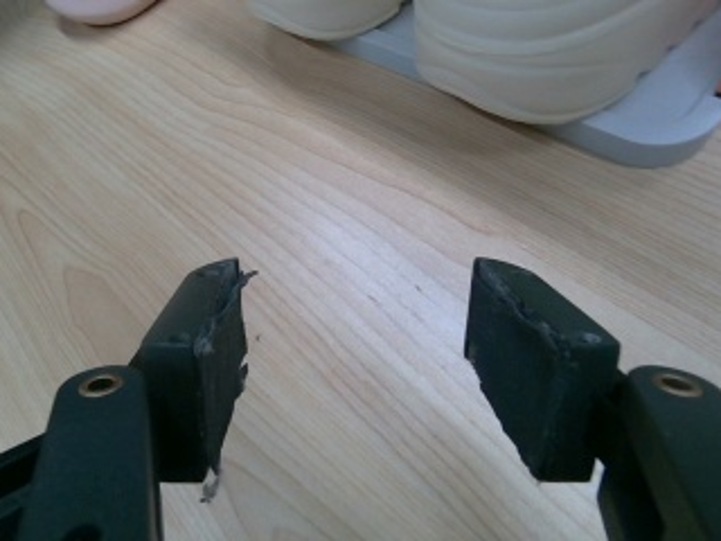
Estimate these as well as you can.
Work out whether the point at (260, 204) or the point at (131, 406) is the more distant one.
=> The point at (260, 204)
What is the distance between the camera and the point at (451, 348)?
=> 17.4 cm
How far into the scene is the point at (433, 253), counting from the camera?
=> 19.1 cm
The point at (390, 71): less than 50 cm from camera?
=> Yes
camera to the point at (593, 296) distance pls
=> 17.3 cm
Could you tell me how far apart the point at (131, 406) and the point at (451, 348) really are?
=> 12.8 cm
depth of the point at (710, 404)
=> 6.7 cm
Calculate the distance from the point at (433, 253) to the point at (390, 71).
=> 10.4 cm
